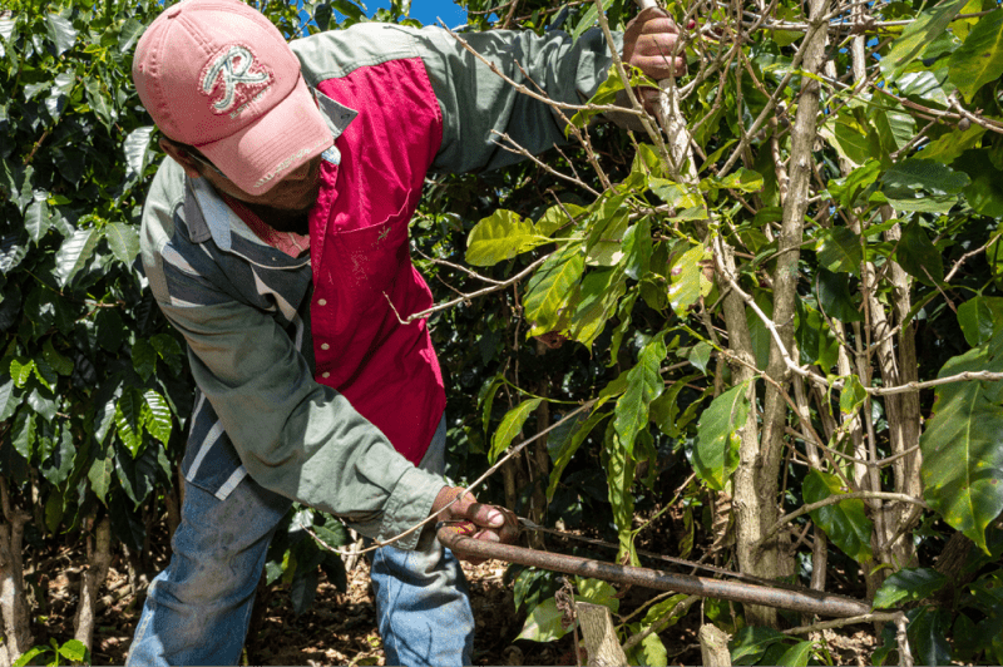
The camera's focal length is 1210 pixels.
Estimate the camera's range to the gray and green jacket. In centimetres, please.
148 centimeters
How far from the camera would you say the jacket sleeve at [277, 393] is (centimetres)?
142 centimeters
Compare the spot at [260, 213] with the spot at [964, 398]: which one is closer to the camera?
the spot at [964, 398]
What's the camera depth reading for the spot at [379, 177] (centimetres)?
146 centimeters
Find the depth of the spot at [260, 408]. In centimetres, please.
142 centimeters
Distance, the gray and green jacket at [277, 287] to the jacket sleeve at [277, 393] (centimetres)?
14 centimeters
